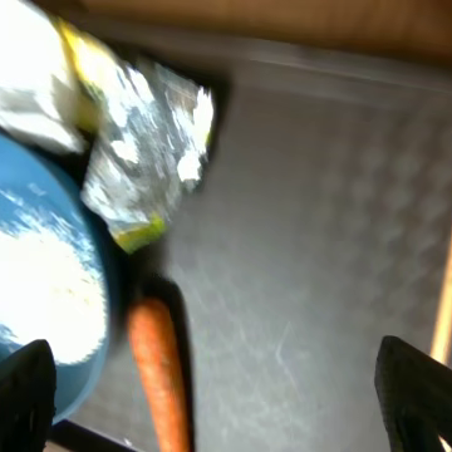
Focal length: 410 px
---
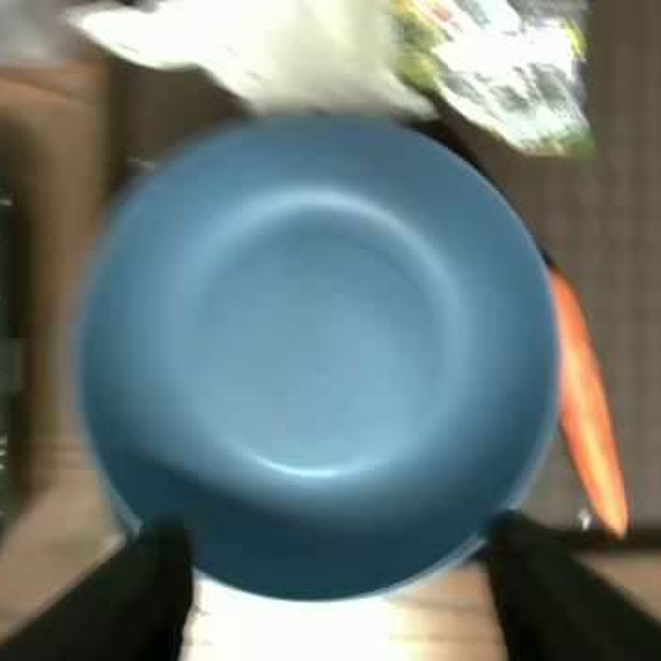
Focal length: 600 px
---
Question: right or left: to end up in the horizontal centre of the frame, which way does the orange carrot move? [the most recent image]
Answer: left

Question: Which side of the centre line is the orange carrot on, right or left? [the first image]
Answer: left

